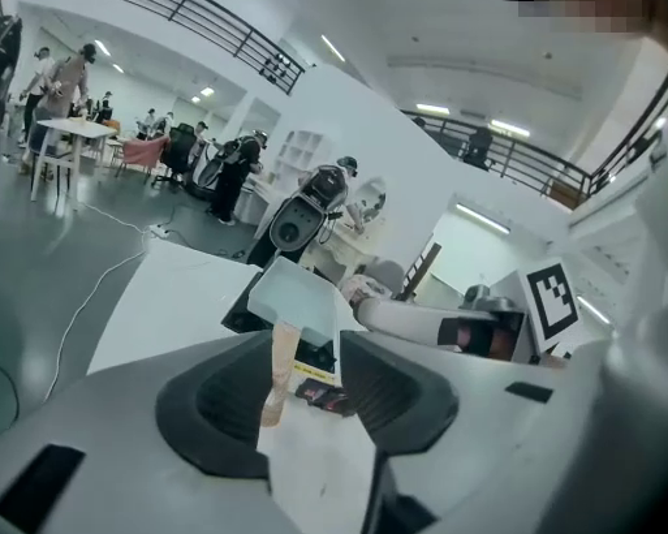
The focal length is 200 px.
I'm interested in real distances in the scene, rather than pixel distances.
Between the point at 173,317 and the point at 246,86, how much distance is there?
179.60 inches

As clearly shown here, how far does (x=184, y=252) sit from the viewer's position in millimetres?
471

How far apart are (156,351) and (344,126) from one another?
3291mm

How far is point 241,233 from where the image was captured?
8.476 ft

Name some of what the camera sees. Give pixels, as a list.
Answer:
- handle (280, 370)

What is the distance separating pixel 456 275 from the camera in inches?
165.89

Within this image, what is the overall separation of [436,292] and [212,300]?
4.69m

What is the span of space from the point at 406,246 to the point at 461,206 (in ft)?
9.76

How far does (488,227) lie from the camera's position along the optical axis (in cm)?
384.2

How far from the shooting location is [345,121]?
8.379 feet

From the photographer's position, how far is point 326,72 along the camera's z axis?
9.178ft

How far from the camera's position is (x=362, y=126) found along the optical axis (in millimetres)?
2408

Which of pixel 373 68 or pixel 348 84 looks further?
pixel 373 68

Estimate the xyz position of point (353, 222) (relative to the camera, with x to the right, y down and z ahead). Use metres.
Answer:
(0.261, -0.578, 2.510)

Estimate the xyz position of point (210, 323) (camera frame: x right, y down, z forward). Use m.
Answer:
(-0.249, 0.124, 0.354)

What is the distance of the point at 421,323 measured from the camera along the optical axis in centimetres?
14.8

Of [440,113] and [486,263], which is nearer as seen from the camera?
[486,263]
